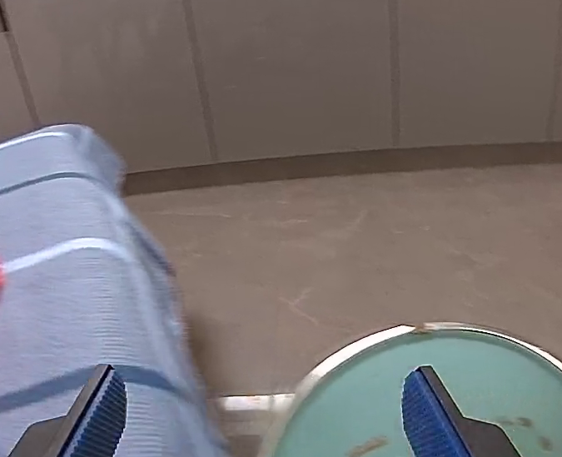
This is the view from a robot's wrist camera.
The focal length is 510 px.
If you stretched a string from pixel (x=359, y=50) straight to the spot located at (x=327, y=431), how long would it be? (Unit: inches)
35.7 inches
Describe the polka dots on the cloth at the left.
The cloth at the left has stripes, not polka dots.
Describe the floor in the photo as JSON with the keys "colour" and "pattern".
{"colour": "brownish grey", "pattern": "faint pale streaks"}
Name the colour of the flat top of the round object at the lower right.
Pale green
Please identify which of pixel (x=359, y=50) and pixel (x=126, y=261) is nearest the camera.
Pixel (x=126, y=261)
